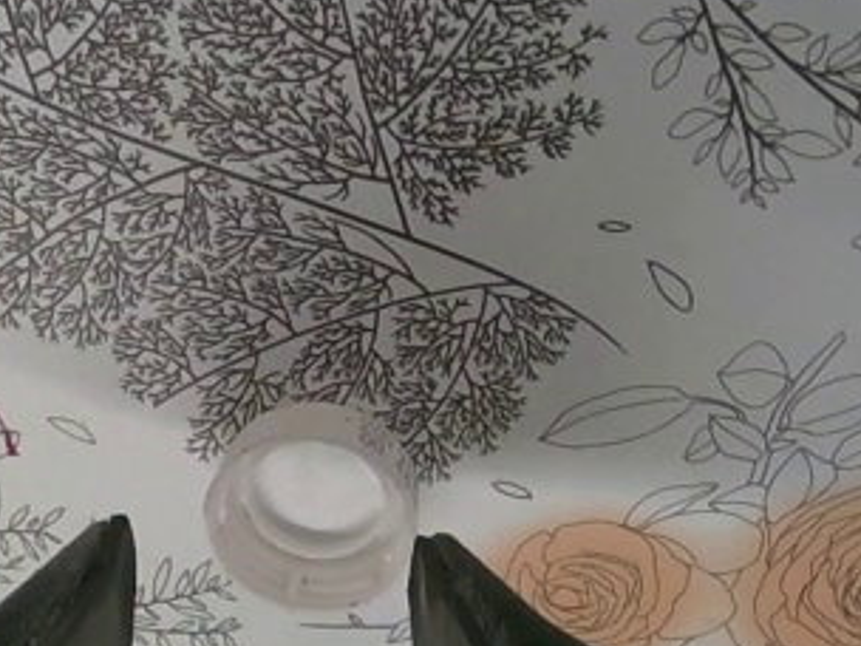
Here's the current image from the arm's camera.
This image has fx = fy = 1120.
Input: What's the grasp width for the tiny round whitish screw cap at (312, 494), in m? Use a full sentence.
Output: The physical width of the tiny round whitish screw cap at (312, 494) comes out to 0.032 metres.
